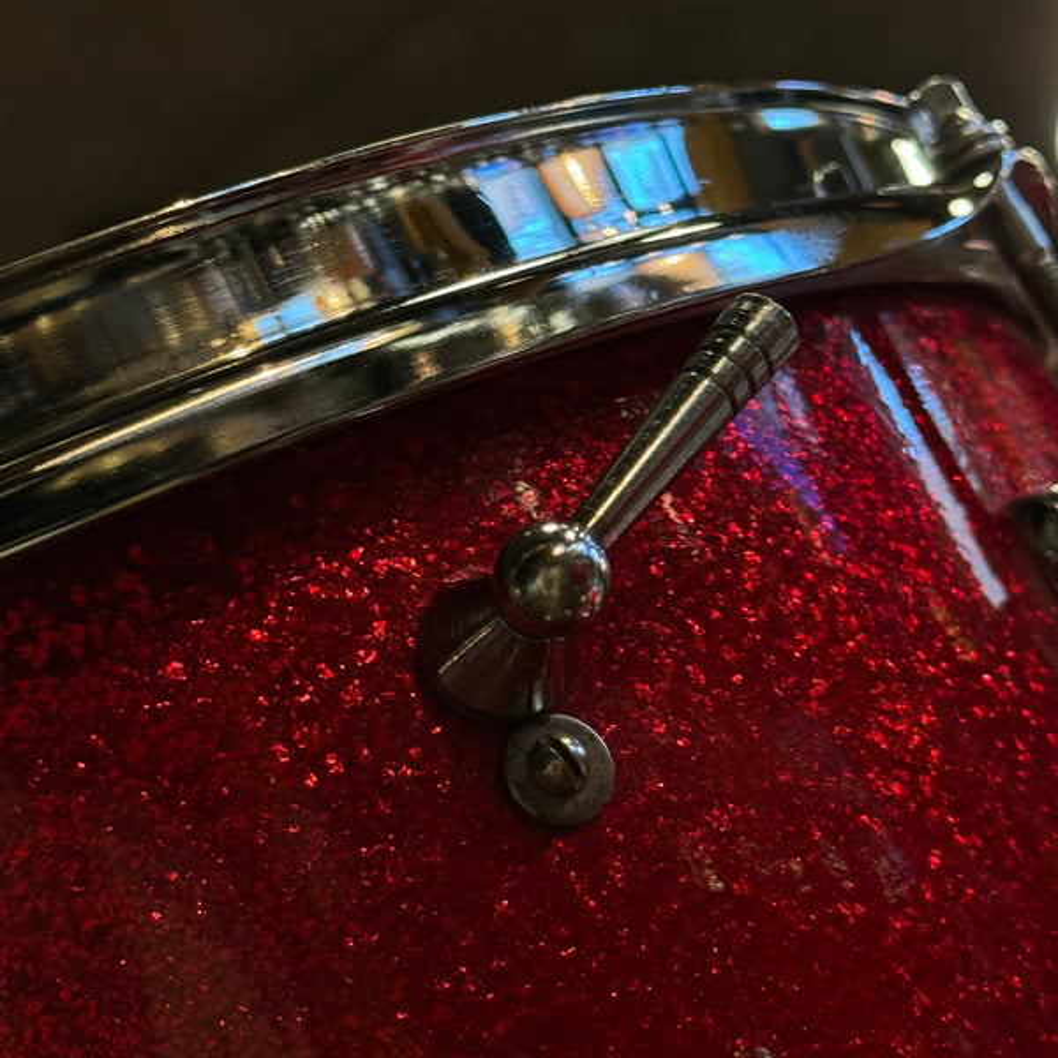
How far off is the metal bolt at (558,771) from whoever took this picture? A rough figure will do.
The metal bolt at (558,771) sits about 16cm away.
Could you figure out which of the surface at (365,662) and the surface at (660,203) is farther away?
The farther one is the surface at (660,203).
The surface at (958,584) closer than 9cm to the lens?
nope
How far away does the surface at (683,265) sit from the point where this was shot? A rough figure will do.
I'd say 19cm.
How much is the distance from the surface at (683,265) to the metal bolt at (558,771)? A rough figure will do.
Roughly 6cm.
